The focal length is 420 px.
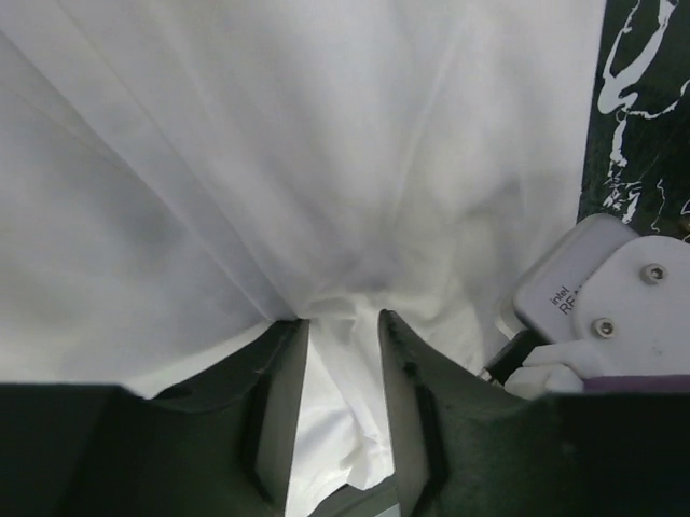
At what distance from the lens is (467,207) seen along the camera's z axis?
0.145 m

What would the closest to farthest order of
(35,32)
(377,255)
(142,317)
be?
1. (35,32)
2. (142,317)
3. (377,255)

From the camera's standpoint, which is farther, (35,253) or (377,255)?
(377,255)

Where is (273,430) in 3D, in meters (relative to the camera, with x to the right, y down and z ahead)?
(-0.014, 0.032, 0.079)

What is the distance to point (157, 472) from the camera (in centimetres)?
4.0

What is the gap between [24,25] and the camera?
0.231 ft

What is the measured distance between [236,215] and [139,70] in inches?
1.60

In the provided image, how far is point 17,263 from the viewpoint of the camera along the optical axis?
0.314 feet

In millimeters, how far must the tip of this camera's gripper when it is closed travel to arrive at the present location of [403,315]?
33

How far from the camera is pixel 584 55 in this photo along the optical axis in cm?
11.9

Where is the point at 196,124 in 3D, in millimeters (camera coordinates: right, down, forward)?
(-33, -31, 93)

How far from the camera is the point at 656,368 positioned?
98 millimetres

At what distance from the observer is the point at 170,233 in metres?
0.108

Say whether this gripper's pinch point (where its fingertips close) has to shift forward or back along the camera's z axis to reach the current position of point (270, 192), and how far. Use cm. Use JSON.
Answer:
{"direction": "back", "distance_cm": 3.9}

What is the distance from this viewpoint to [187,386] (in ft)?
0.251

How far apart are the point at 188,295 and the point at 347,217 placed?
5.2cm

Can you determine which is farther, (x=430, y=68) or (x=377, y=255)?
(x=377, y=255)

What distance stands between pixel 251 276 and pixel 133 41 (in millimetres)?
68

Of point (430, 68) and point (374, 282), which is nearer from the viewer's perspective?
point (430, 68)

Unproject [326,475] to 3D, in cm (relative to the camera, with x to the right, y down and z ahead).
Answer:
(-1.2, 12.7, 24.8)

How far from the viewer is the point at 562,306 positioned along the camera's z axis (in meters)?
0.104

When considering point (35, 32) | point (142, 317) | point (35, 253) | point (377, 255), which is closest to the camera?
point (35, 32)

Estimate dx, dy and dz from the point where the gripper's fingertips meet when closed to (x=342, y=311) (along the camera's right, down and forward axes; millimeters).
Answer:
(0, -1, 5)

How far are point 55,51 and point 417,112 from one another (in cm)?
8.2

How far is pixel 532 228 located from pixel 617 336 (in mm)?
73

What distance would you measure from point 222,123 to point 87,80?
0.027m

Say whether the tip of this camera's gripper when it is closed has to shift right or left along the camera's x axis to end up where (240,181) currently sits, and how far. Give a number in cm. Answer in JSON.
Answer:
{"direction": "left", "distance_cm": 2.5}
